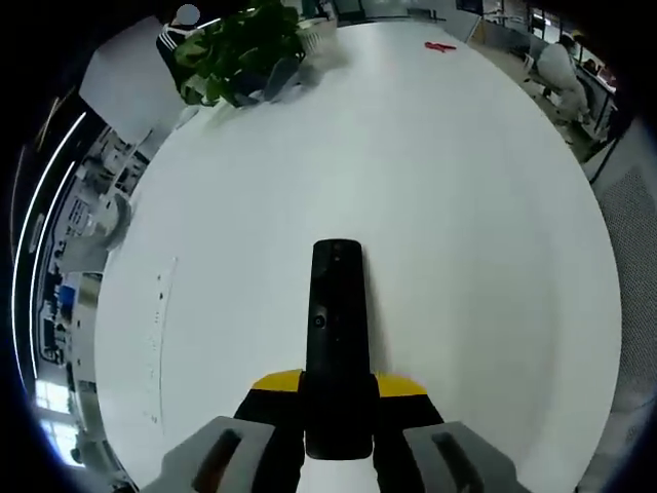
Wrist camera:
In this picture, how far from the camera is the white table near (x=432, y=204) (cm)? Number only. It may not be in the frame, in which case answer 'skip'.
17.1
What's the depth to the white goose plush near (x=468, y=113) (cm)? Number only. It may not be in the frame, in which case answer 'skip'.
skip
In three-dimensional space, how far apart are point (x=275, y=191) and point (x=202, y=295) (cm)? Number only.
14.3
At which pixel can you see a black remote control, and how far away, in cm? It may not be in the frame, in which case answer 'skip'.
(x=338, y=340), 11.5 cm
